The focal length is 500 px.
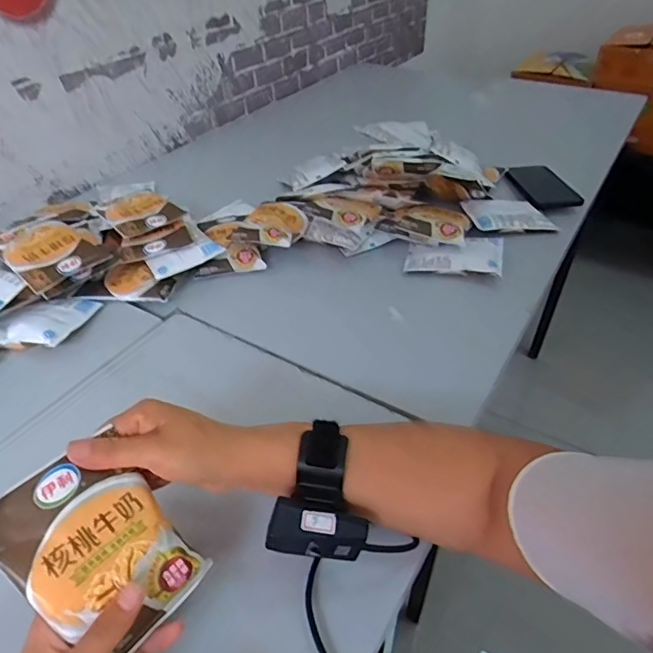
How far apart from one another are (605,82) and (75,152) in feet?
5.151

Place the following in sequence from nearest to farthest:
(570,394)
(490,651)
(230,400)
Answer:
(230,400), (490,651), (570,394)

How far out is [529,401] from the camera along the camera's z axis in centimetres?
205.5

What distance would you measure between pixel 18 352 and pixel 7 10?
0.523 meters

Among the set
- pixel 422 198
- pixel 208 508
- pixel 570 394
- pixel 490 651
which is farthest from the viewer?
pixel 570 394

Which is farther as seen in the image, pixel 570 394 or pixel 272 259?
pixel 570 394

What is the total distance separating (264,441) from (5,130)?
725 millimetres

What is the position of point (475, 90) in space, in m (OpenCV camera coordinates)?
(0.412, -0.652, 1.398)

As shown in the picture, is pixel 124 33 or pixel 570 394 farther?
pixel 570 394

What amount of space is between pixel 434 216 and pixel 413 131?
25.6 centimetres

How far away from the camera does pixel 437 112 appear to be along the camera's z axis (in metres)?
1.542

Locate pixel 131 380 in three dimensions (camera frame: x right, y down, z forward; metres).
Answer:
(-0.215, 0.060, 0.558)

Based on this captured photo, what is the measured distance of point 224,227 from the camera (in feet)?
2.464

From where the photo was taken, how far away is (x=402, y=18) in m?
1.766

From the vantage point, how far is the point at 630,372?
1866 millimetres

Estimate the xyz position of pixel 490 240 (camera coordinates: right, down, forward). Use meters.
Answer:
(0.234, -0.122, 0.718)

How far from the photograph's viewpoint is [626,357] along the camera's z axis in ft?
6.095

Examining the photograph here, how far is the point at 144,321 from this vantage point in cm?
63.2

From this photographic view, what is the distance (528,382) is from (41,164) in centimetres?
182.4

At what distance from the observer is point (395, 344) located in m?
0.697

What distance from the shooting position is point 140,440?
1.148ft

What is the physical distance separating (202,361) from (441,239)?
1.199 ft

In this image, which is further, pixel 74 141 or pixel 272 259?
pixel 74 141
